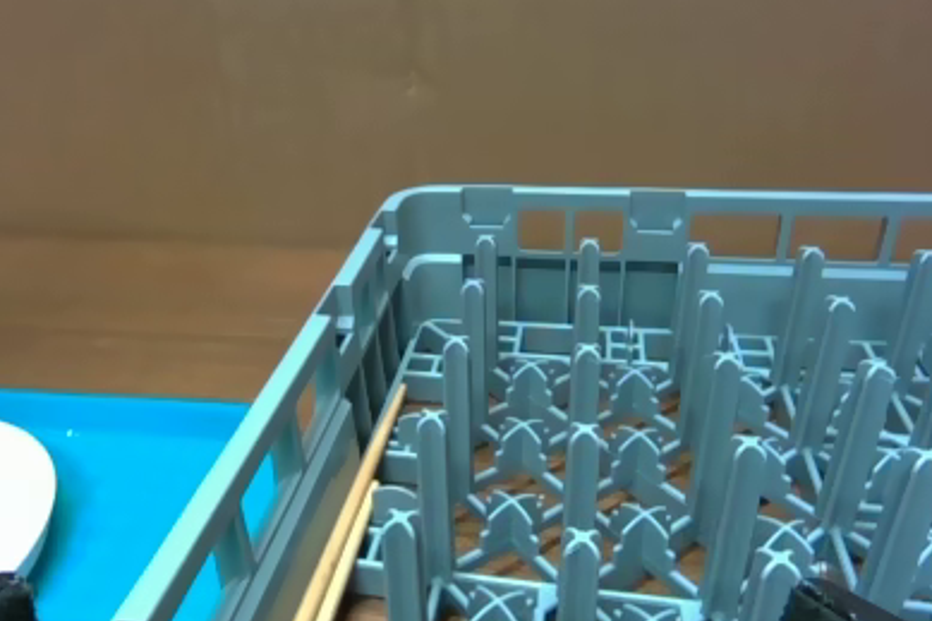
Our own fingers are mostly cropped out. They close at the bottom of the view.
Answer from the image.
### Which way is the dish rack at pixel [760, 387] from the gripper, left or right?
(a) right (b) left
a

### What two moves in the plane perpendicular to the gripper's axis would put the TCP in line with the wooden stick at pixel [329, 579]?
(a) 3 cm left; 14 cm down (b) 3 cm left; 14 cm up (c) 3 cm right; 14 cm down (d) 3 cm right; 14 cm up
a

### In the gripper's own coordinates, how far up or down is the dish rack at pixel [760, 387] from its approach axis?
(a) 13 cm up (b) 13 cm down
b

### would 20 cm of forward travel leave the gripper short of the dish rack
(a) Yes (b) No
a

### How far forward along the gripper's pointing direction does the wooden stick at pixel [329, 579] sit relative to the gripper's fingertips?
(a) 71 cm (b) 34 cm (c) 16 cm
c

